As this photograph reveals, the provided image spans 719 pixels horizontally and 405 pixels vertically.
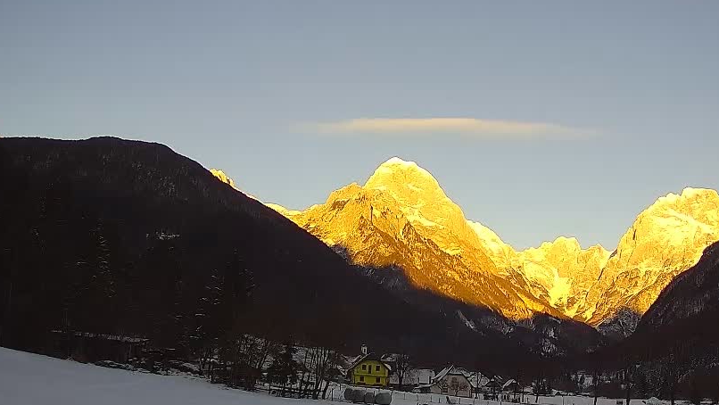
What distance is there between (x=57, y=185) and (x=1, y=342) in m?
22.6

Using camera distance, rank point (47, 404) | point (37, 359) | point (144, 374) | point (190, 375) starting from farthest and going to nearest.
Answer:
point (190, 375) > point (144, 374) > point (37, 359) > point (47, 404)

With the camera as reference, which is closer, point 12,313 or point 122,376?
point 122,376

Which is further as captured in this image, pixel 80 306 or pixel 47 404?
pixel 80 306

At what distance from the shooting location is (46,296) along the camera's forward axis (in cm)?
6747

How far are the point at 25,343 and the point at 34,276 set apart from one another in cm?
565

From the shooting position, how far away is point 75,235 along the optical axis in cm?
7549

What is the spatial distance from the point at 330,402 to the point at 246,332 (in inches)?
494

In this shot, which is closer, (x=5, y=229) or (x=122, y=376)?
(x=122, y=376)

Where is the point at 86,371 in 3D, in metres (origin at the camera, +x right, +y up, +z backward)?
(-17.74, -11.09, -51.90)

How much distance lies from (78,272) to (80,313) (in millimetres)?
3894

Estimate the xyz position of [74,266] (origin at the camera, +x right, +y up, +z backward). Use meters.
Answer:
(-24.96, -5.66, -70.20)

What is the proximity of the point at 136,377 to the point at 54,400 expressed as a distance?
2525 centimetres

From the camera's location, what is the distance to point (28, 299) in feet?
220

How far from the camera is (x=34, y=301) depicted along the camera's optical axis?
6715 centimetres

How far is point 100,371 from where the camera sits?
181 ft

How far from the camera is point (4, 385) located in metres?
33.2

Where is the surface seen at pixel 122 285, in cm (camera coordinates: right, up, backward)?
(-2422, -863, -8159)

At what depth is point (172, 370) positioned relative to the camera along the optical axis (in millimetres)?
80942

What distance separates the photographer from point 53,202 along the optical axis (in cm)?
7535

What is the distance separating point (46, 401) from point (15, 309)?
127 feet

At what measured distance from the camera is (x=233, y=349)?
75424mm

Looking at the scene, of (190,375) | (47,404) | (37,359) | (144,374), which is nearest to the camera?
(47,404)
